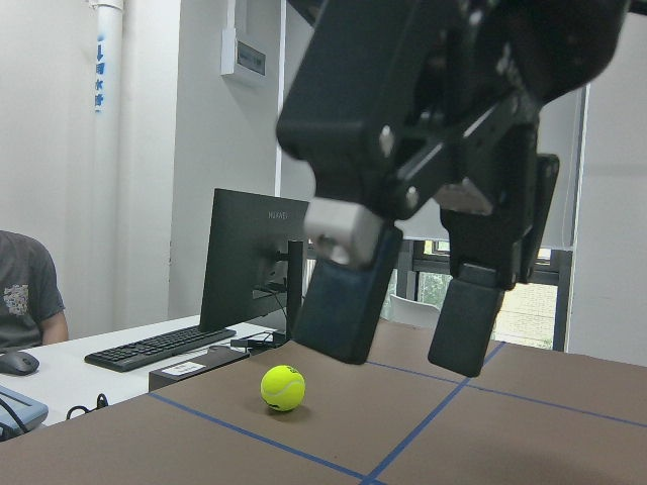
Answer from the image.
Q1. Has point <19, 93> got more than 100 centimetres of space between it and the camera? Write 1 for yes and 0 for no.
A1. 1

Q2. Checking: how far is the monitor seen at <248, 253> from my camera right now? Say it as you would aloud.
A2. one hundred fourteen centimetres

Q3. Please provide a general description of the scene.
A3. A dark gripper extends over a brown surface marked with blue lines, on which a yellow-green tennis ball rests. To the left, a white desk holds a black monitor, a keyboard and a mouse, and a person in a dark shirt is partly visible at the edge. The background consists of pale walls, a white pipe and a window partly covered by a blind.

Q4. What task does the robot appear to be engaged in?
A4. Possibly reaching for the tennis ball

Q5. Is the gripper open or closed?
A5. The gripper is open.

